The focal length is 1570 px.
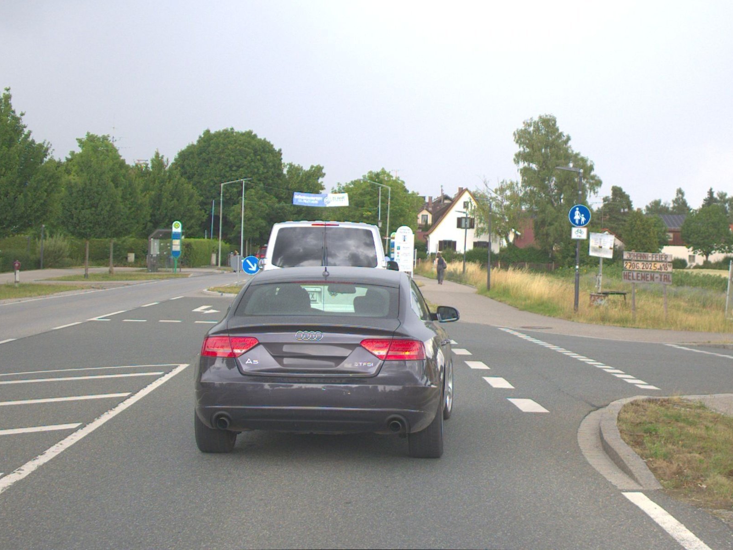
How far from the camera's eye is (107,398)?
52.0 feet

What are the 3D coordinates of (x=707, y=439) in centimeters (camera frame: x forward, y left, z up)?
(1277, -277, -133)

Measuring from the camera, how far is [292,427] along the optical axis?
1040 centimetres

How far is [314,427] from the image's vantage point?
410 inches

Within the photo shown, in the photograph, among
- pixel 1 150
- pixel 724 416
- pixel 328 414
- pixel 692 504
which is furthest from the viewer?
pixel 1 150

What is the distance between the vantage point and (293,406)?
10.4 m

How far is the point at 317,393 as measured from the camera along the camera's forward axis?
1039 cm

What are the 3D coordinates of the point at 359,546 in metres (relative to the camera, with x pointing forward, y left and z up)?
(8.08, 0.03, -1.39)

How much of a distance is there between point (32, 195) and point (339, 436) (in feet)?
161

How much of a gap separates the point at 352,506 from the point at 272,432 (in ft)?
4.04

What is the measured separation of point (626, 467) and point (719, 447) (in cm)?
120

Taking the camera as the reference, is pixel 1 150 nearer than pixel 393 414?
No

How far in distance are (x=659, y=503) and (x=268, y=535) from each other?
2.60m

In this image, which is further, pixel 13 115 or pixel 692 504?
pixel 13 115

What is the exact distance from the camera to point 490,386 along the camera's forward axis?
1843cm

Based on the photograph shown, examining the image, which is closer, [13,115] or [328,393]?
[328,393]

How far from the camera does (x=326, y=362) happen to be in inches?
416

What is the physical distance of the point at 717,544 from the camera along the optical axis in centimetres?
826

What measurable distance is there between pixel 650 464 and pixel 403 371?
1.88 metres

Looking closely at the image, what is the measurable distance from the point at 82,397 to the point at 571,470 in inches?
256

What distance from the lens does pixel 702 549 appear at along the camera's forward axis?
8.16m

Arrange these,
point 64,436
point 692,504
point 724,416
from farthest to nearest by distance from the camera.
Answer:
point 724,416 > point 64,436 > point 692,504

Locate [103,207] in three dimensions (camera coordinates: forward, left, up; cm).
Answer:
(7733, 1297, 327)
